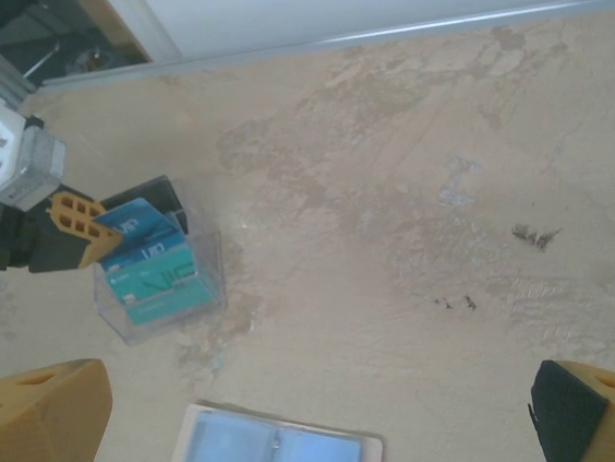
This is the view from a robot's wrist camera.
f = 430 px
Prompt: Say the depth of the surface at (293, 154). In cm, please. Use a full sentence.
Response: Measured from the camera, the surface at (293, 154) is 46.9 centimetres away.

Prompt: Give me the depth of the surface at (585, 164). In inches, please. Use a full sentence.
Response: In camera coordinates, the surface at (585, 164) has a depth of 13.8 inches.

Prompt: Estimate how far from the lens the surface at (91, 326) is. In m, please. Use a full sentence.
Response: In this image, the depth of the surface at (91, 326) is roughly 0.441 metres.

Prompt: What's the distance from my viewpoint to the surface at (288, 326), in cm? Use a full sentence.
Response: Measured from the camera, the surface at (288, 326) is 36.7 centimetres away.

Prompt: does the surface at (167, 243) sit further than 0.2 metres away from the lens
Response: yep

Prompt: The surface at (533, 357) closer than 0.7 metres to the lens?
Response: yep

